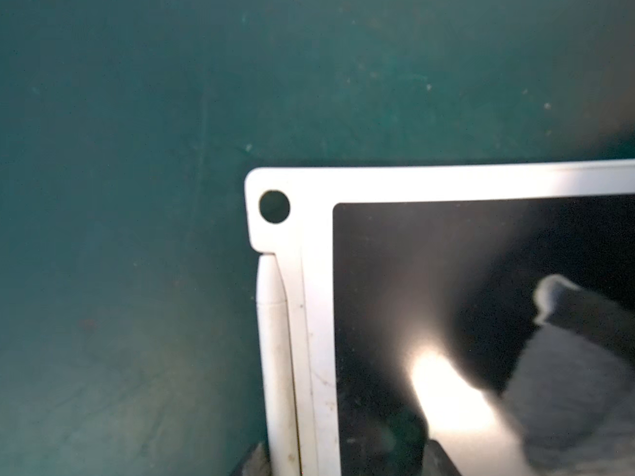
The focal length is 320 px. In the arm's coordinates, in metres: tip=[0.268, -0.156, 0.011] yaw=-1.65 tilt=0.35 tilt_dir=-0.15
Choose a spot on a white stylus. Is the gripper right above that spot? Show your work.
White stylus: at (272, 349)
Going straight down, the gripper lands at: (344, 446)
Offset right in the picture ≈ -0.020 m
Offset up in the picture ≈ 0.028 m
Picture right, in the arm's axes = (cos(yaw), sin(yaw)) = (cos(-1.65), sin(-1.65)) = (-0.079, -0.997)
Picture up, in the arm's axes = (-sin(yaw), cos(yaw)) = (0.997, -0.079)
Move = offset right * picture right + offset up * picture up = -0.020 * (-0.079, -0.997) + 0.028 * (0.997, -0.079) = (0.029, 0.018) m
New position = tip + move = (0.268, -0.156) + (0.029, 0.018) = (0.297, -0.138) m
Length of the move = sqrt(0.029^2 + 0.018^2) = 0.034 m
Lined up (within 0.02 m)? 0.034 >= 0.02, so no
